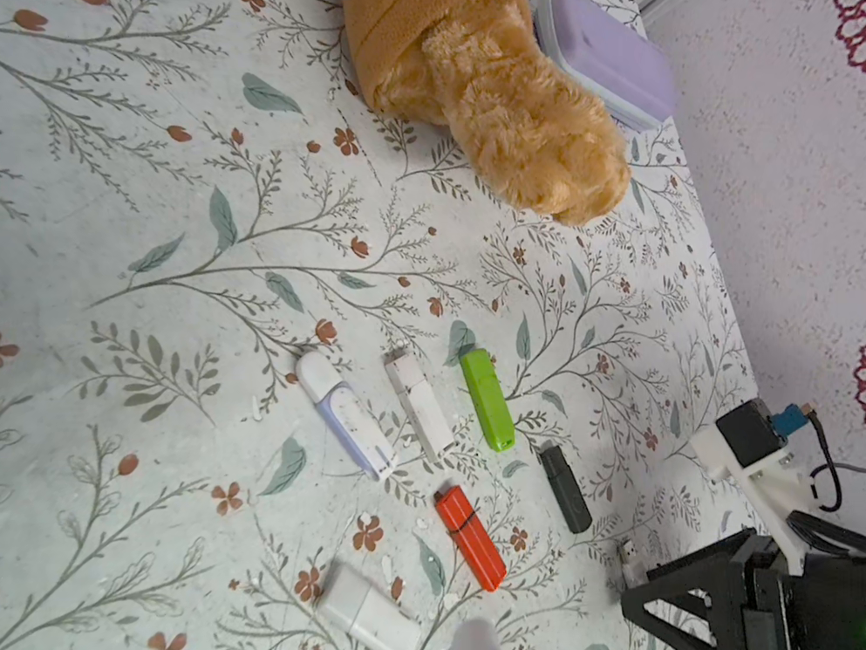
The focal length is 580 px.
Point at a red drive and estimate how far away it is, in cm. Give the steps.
Pixel: (458, 514)
Edge pixels: (444, 491), (499, 586)
Apparent size = sqrt((499 - 444)^2 + (586 - 491)^2) = 110 px
Actual size ≈ 6.0 cm
Depth = focal length * actual size / apparent size = 580 * 6.0 / 110 = 31.6 cm
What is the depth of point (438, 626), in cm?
30.4
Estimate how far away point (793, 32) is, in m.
0.672
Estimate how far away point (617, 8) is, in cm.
67.7
